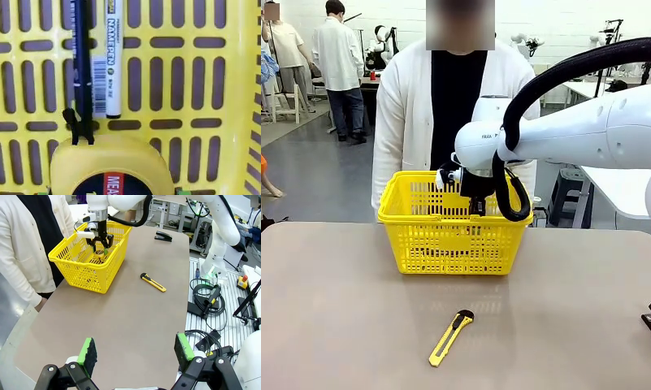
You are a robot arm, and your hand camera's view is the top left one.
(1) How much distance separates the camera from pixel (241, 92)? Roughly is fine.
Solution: 21 cm
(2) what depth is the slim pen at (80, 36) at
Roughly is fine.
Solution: 19 cm
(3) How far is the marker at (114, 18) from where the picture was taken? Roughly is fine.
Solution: 19 cm
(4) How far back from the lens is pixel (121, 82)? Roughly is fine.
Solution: 21 cm
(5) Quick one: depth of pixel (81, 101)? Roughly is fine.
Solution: 20 cm
